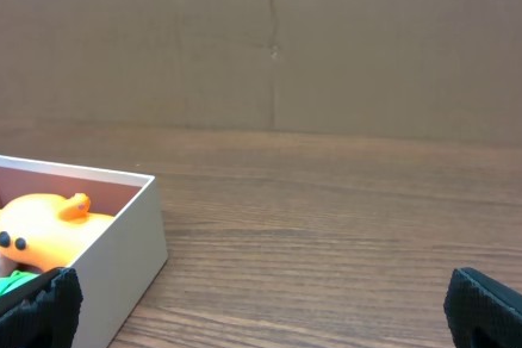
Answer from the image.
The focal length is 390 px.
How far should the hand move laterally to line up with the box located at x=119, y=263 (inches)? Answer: 4 inches to the left.
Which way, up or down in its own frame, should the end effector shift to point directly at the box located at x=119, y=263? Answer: Down.
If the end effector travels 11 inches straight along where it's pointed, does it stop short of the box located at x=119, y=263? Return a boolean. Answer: False
